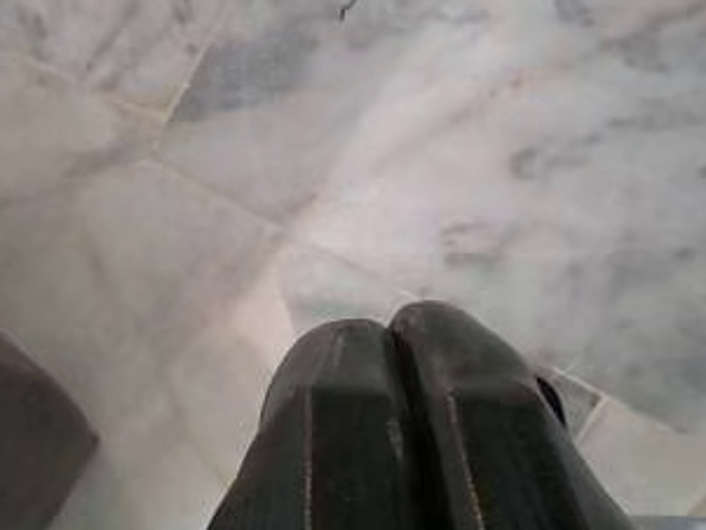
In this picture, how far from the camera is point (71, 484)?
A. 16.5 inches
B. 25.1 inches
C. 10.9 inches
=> B
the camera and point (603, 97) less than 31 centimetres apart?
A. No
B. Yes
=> A
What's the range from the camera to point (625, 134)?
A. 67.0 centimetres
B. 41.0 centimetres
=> A
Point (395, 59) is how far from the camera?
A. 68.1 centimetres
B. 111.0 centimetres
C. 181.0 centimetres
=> A
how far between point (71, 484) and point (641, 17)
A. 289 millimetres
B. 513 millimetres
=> B
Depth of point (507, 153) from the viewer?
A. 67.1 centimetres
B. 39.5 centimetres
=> A
